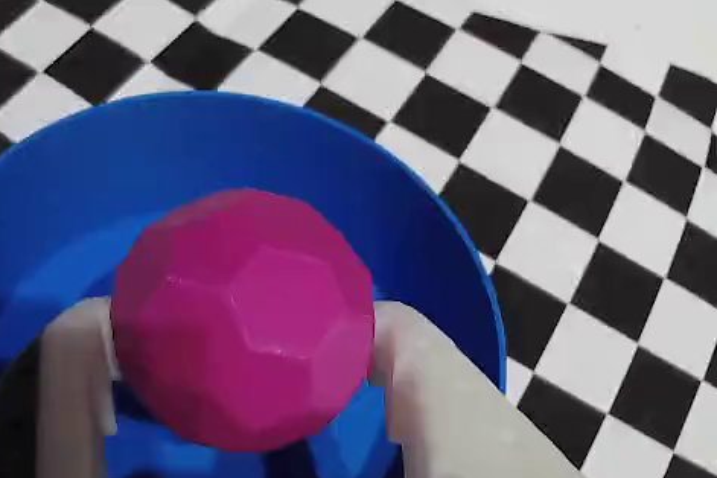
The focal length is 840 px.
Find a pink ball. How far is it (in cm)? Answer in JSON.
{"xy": [245, 317], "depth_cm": 10.4}
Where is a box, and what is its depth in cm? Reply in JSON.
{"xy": [183, 154], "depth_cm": 16.9}
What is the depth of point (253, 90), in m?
0.208
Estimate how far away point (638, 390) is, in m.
0.168
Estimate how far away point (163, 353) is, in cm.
10.7
